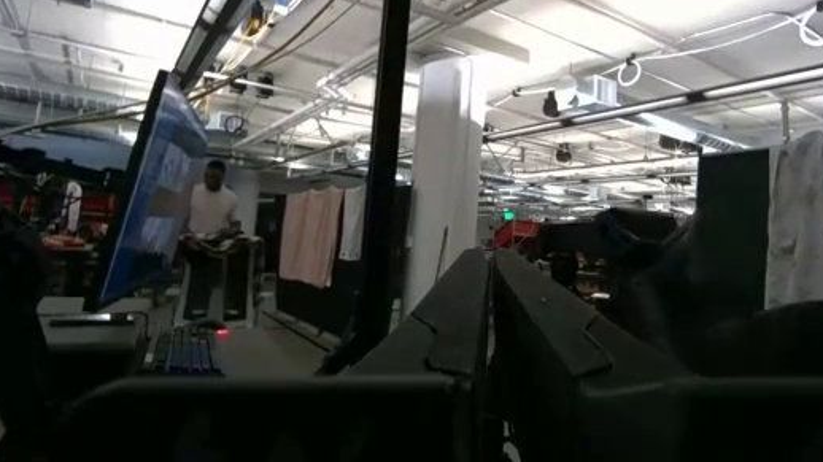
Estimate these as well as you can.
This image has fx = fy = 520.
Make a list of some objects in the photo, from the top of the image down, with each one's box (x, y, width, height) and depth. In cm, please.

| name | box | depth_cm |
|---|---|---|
| white pillar | [402, 57, 84, 257] | 455.1 |
| computer monitor | [84, 71, 124, 240] | 106.1 |
| black keyboard | [143, 325, 79, 51] | 116.3 |

